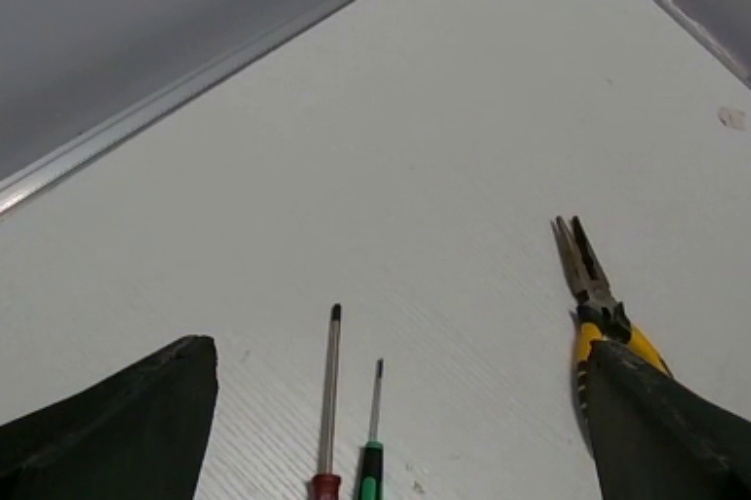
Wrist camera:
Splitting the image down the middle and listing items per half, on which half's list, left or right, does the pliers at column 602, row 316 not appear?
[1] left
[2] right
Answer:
[1] left
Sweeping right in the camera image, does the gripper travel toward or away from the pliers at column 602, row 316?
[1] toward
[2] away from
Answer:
[1] toward
